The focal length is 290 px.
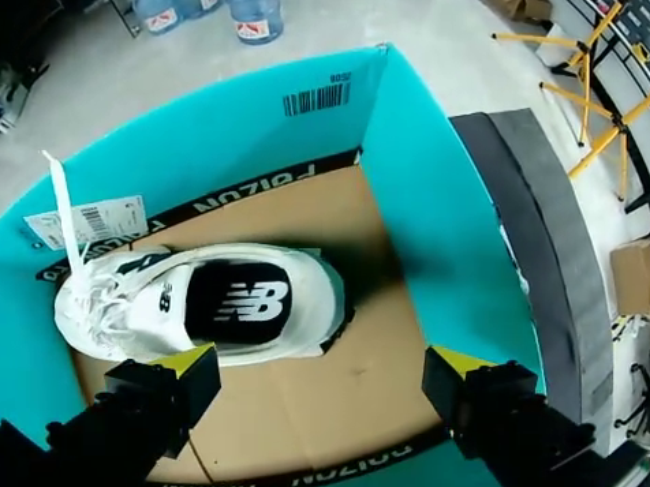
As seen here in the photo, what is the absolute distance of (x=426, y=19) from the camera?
1378 millimetres

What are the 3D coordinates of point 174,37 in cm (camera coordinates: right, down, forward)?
(-98.7, -136.1, 132.8)

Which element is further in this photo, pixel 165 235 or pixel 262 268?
pixel 165 235

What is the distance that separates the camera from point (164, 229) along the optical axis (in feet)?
0.847

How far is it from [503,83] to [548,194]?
1.527 m

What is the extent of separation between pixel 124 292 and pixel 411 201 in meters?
0.203

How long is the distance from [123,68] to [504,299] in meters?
2.184

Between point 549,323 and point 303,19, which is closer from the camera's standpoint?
point 549,323

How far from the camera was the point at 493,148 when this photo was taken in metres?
0.292

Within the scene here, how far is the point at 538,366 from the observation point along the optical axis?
0.310ft

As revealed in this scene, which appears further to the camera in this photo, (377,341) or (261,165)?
(377,341)

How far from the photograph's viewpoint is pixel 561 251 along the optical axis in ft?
0.872

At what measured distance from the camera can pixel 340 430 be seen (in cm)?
22.1

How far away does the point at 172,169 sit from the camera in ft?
0.567

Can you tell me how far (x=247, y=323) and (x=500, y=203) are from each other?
284 millimetres

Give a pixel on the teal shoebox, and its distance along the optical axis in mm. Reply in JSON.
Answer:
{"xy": [445, 224], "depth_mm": 150}

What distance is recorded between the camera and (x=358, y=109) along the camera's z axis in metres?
0.181

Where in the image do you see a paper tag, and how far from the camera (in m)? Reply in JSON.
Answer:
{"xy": [90, 224], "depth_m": 0.182}

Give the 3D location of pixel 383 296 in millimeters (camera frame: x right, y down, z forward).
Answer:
(51, 47, 247)
